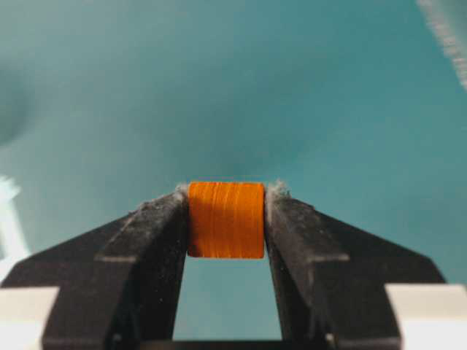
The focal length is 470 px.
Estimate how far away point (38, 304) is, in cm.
7.8
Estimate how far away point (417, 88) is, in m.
0.304
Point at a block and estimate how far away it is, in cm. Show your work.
Pixel: (225, 220)
Edges: (226, 182), (226, 258)
Span in the image = 258 − 182 = 76 px
Physical span ≈ 2.2 cm
Depth = focal length × physical span ÷ span in the image = 470 × 2.2 ÷ 76 = 13.6 cm
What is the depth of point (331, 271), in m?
0.086
